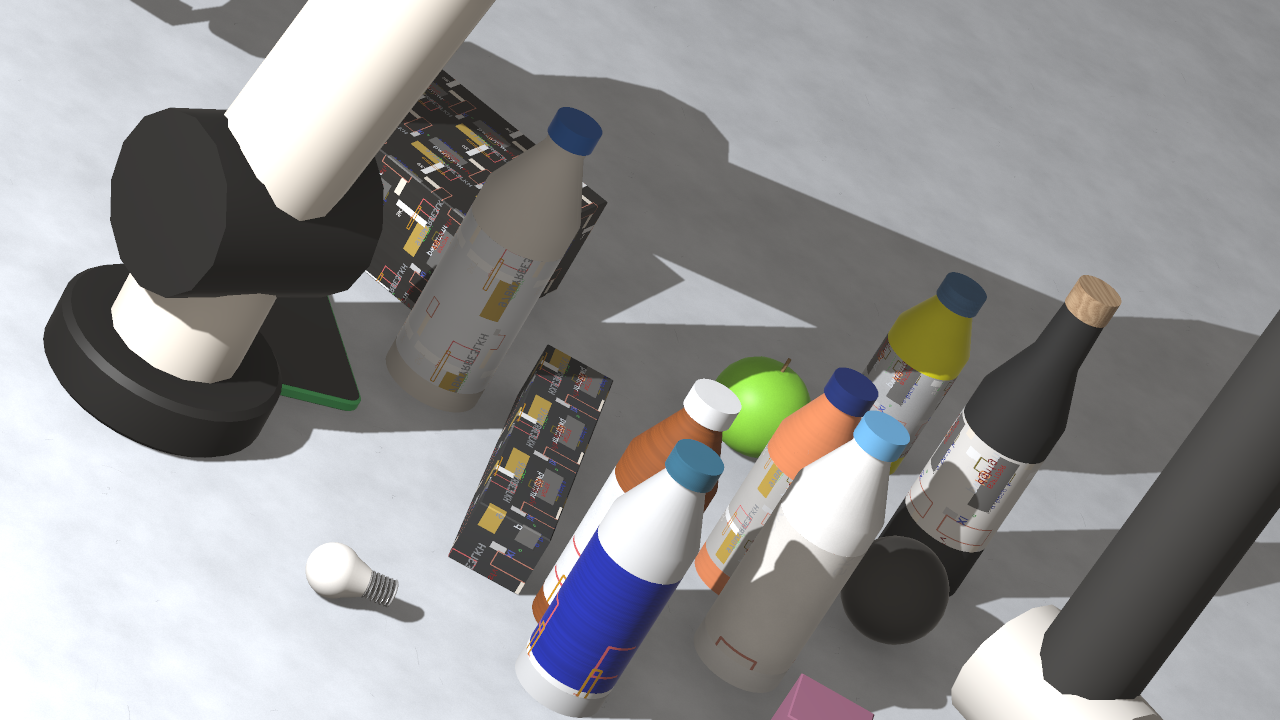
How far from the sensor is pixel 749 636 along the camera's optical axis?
8.218 ft

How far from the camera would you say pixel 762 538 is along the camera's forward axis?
2495 mm

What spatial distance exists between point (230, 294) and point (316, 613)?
185mm

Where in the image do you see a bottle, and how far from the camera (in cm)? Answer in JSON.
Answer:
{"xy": [801, 559], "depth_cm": 247.5}

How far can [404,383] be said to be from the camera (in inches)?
102.51

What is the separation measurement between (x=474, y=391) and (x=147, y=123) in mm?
319

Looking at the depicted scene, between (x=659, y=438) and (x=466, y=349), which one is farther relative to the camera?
(x=466, y=349)

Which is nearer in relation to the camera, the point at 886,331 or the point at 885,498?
the point at 885,498

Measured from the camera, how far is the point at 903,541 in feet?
8.58

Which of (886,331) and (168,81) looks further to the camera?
(886,331)

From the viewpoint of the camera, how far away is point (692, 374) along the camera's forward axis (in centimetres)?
279.0

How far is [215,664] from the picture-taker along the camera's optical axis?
7.532ft

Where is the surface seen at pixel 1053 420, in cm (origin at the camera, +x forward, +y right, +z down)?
(264.7, 25.5, 3.7)

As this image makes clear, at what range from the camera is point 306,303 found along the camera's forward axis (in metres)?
2.61

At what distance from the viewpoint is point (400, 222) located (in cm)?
267.0

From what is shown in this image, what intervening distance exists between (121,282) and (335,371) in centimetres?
15.5

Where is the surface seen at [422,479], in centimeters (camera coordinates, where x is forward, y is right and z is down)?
(253.6, -12.9, 7.1)

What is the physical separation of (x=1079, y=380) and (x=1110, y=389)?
27 millimetres
